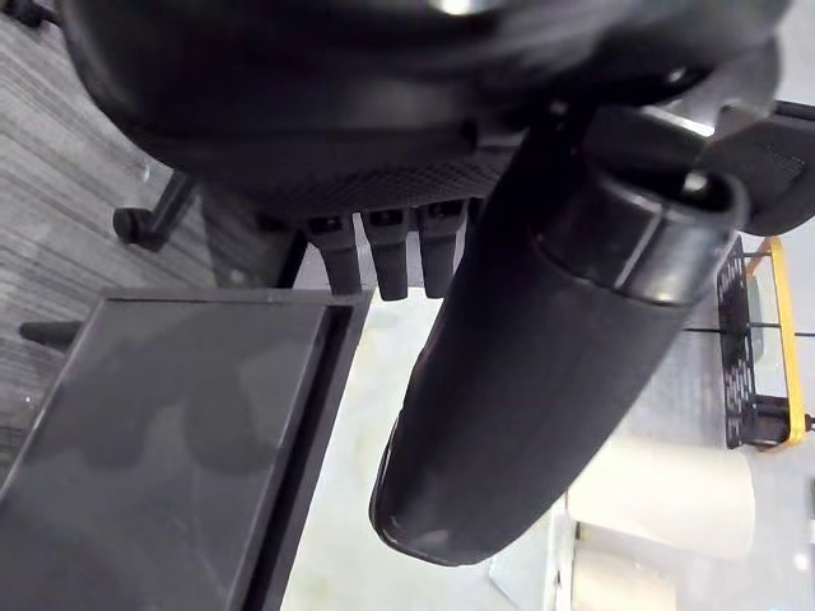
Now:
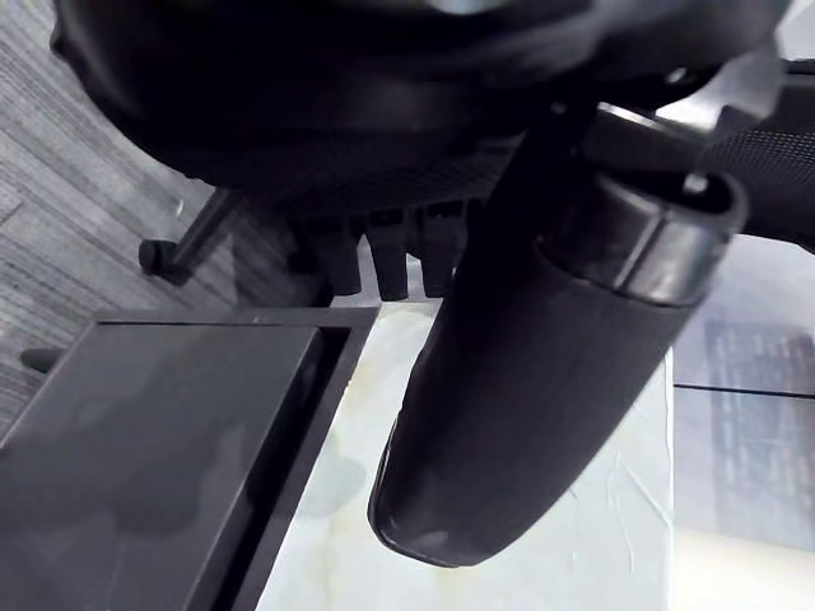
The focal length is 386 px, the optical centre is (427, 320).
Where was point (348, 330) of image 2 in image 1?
[350, 308]
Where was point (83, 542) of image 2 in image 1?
[162, 478]
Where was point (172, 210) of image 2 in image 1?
[139, 176]
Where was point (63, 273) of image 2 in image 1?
[44, 247]
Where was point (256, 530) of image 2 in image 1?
[301, 455]
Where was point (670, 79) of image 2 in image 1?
on the gripper
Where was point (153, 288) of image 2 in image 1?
[131, 255]
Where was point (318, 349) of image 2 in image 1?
[327, 324]
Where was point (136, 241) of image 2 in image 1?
[109, 209]
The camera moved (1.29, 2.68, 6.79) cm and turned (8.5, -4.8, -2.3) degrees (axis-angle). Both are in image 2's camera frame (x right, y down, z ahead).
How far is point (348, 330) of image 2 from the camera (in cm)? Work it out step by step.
Match in image 1: (350, 308)
Lens distortion: small
Without the rotation = (350, 308) rotated by (-8.5, 4.8, 2.3) degrees = (382, 363)
Parallax in x = 382 - 348 = 34 px
Pixels from centre = 382 - 427 = -45 px
Depth = (focal length × move right - pixels from centre × move ahead) / parallax = (386 × 1.29 - (-45) × 6.79) / 34 = (497.94 - (-305.55)) / 34 = 803.49 / 34 = 23.6 cm
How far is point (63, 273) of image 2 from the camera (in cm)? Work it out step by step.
Match in image 1: (44, 247)
Lens distortion: small
Without the rotation = (44, 247) rotated by (-8.5, 4.8, 2.3) degrees = (111, 295)
Parallax in x = 111 - 63 = 48 px
Pixels from centre = 111 - 427 = -316 px
Depth = (focal length × move right - pixels from centre × move ahead) / parallax = (386 × 1.29 - (-316) × 6.79) / 48 = (497.94 - (-2145.64)) / 48 = 2643.58 / 48 = 55.1 cm
